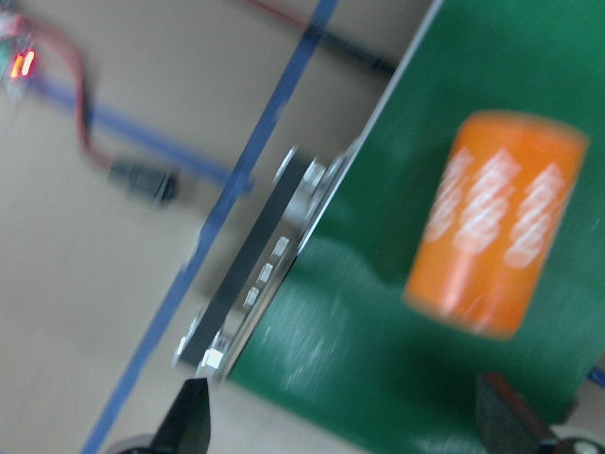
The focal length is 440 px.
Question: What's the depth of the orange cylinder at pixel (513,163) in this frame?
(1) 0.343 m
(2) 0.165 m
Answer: 2

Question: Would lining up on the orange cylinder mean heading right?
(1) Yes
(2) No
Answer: 1

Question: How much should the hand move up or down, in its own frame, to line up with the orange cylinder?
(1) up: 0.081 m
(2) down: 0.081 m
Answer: 1

